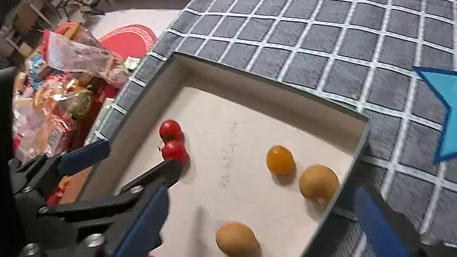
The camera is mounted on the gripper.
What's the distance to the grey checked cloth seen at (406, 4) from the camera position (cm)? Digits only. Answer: 23
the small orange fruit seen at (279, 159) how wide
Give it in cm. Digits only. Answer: 2
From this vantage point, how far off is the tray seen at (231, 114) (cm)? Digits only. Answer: 23
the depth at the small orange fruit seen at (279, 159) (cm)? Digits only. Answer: 18
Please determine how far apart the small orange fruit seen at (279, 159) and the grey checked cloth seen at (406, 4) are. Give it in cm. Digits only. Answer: 22
